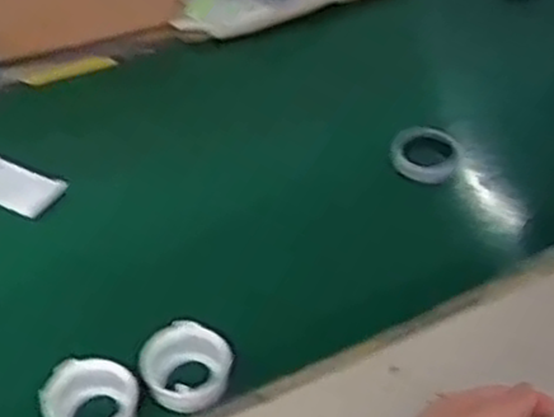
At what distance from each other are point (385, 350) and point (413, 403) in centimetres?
4.0

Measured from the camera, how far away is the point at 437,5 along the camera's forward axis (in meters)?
0.95

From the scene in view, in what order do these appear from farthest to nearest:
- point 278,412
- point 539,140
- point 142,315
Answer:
point 539,140 → point 142,315 → point 278,412

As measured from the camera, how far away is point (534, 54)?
0.96 m

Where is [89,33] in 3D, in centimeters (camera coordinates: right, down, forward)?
(-18.0, -16.8, 85.0)

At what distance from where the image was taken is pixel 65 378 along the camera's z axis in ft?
1.87

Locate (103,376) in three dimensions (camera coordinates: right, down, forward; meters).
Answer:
(-0.111, 0.108, 0.583)

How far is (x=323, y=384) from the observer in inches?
22.78

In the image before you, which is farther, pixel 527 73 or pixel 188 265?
pixel 527 73

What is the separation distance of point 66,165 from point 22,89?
0.10m

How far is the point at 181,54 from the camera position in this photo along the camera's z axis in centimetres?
86.1

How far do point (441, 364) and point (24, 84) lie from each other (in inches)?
18.61

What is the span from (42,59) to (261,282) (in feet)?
0.98

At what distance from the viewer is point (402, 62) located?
937 millimetres

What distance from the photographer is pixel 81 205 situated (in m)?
0.77

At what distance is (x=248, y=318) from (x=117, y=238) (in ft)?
0.46

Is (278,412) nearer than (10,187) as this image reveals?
Yes

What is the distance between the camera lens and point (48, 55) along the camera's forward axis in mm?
845

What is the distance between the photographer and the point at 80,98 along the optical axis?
815mm

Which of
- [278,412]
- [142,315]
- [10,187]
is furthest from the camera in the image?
[142,315]

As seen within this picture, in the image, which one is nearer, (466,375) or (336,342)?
(466,375)

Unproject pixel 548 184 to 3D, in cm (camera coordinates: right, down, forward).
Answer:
(28.2, -2.4, 90.6)

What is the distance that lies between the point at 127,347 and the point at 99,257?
84mm
